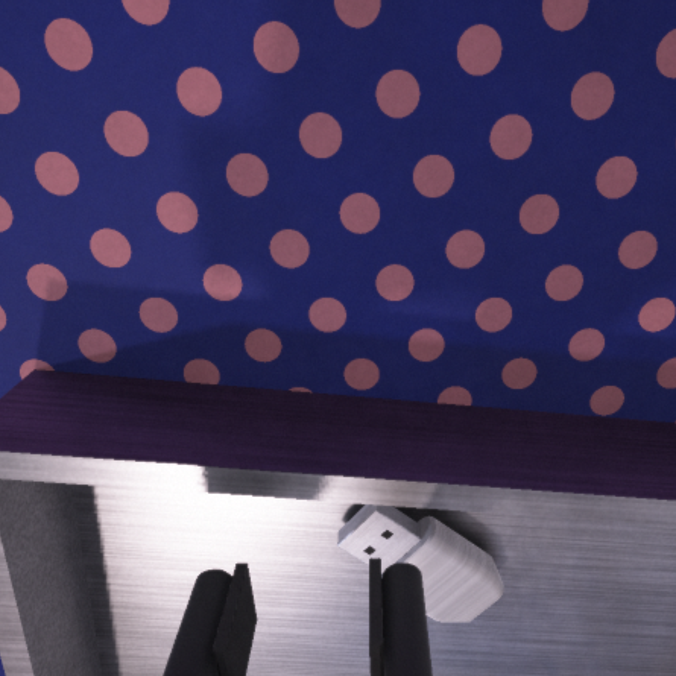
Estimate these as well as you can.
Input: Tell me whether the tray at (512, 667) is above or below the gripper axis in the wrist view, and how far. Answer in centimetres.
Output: down by 5.1 centimetres
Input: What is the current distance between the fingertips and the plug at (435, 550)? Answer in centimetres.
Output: 2.6 centimetres
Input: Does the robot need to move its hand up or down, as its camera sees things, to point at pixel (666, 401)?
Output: up
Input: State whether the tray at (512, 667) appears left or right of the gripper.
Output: right
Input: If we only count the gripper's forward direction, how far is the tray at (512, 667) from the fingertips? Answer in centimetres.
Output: 2.0 centimetres
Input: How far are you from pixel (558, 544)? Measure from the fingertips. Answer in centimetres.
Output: 5.5 centimetres
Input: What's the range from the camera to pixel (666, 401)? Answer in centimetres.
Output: 11.1 centimetres
